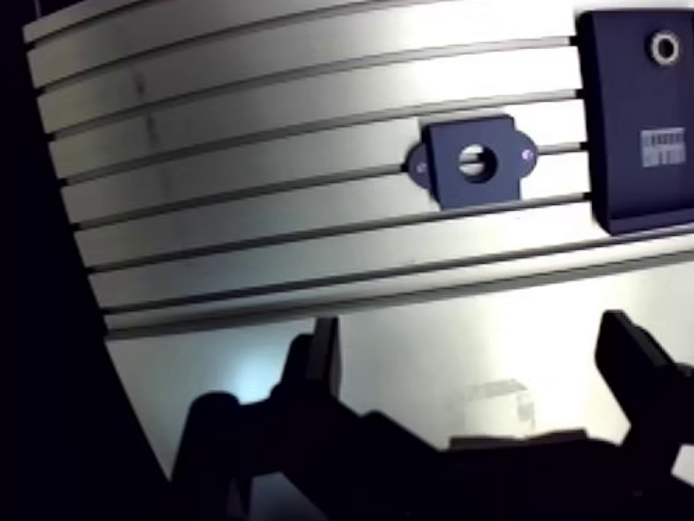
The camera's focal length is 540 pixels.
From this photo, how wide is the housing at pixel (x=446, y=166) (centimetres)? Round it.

around 8 cm

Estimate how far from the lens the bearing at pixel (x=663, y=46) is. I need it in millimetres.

around 422 mm

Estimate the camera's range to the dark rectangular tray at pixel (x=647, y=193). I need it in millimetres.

around 478 mm

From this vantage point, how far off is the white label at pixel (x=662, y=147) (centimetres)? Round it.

around 46 cm

